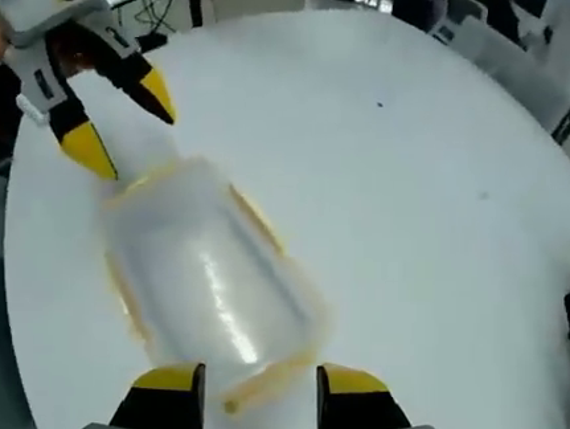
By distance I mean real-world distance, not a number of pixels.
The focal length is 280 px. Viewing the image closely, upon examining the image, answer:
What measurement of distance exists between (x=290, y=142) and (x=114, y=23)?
239mm

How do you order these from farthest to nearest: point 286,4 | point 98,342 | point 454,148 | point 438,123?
point 286,4, point 438,123, point 454,148, point 98,342

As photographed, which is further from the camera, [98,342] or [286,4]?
[286,4]

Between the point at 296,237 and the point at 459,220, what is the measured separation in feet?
0.680

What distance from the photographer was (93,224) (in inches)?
10.12

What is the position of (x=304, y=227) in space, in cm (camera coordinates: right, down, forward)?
(1.9, 1.2, 27.3)

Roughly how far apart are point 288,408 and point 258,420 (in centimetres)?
2.6

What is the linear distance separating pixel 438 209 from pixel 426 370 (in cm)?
18.3

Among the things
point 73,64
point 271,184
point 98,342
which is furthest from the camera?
point 271,184

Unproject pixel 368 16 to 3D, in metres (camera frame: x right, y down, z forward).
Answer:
(0.299, -0.677, 0.753)

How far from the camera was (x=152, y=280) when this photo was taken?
0.756 ft

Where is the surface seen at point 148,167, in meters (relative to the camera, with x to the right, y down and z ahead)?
(-0.160, -0.059, 0.303)

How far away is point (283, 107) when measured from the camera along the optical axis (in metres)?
0.378

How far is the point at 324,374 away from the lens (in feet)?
0.327

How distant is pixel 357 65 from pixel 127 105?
0.423 m

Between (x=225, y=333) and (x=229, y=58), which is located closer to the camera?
(x=225, y=333)

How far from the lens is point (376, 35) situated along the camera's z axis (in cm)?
62.7

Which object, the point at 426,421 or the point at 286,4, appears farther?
the point at 286,4

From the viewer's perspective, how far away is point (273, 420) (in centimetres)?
17.5

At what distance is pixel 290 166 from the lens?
12.42 inches

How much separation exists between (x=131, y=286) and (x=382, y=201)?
27.2 cm

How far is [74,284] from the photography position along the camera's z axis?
21.8 cm

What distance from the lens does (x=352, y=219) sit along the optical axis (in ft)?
0.929
